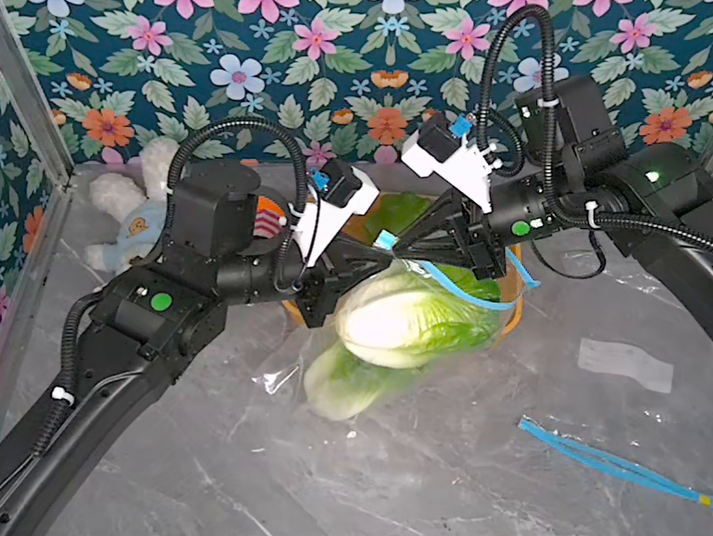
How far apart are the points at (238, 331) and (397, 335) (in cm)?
36.4
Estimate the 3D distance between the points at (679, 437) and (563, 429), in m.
0.167
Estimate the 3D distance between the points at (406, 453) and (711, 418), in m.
0.426
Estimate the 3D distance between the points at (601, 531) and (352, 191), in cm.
57.0
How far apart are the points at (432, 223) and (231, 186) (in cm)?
19.2
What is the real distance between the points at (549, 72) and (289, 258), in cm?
26.6
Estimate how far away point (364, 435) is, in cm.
91.6
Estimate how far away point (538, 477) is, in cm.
88.2
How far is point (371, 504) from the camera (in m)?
0.860
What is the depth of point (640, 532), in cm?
83.4
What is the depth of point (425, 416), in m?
0.933
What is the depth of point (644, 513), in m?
0.851
